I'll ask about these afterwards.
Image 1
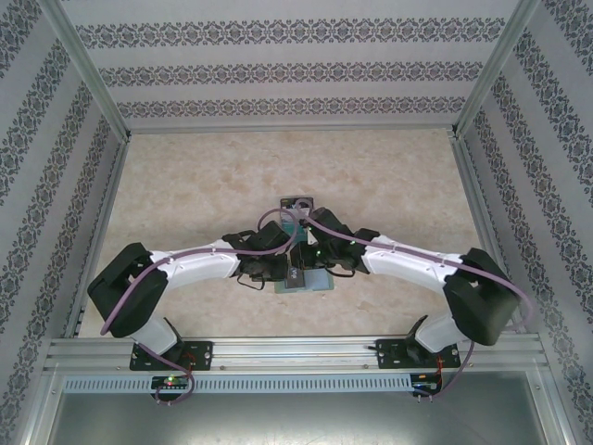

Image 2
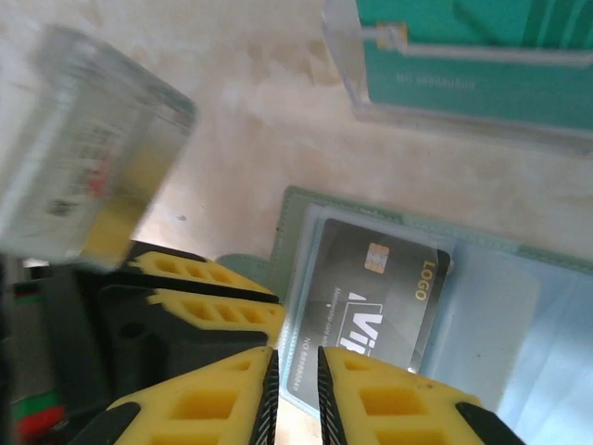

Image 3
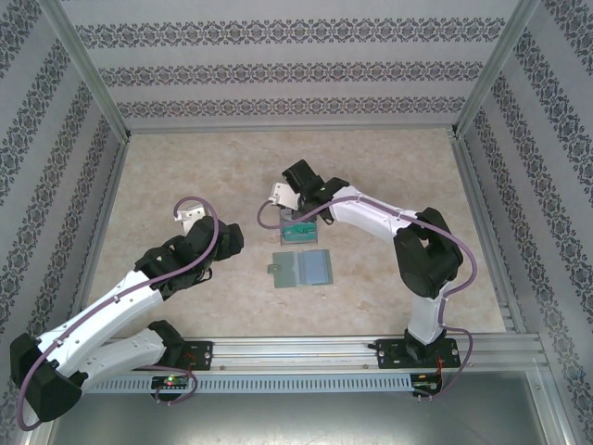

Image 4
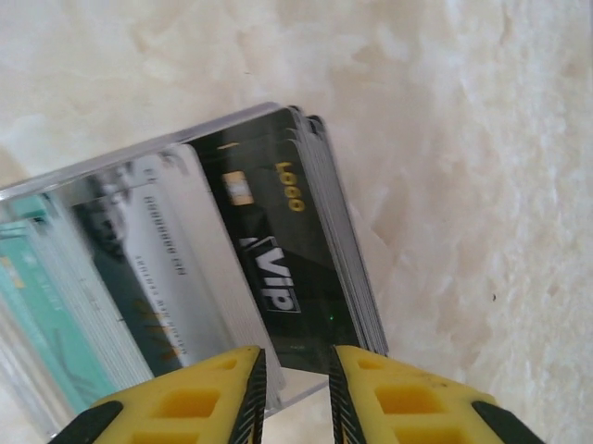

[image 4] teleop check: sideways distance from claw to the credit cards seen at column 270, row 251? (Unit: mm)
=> Probably 9 millimeters to the left.
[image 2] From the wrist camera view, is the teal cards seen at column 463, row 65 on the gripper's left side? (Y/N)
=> N
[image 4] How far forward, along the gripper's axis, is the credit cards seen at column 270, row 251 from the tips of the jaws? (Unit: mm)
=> Around 36 millimeters to go.
